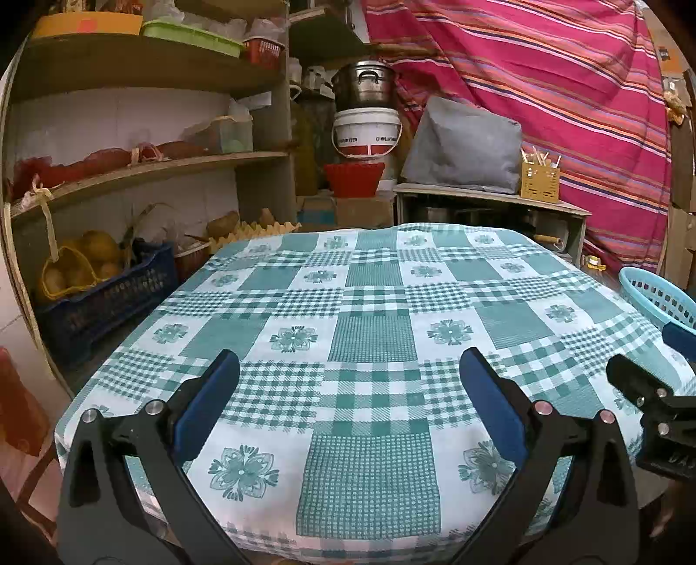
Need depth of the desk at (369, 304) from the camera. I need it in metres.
About 0.323 metres
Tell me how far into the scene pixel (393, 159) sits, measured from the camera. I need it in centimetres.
About 109.5 centimetres
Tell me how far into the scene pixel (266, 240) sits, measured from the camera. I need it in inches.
About 22.3 inches
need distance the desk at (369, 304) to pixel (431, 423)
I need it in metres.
About 0.179 metres
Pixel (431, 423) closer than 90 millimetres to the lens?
No
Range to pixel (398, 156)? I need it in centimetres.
About 111.4 centimetres
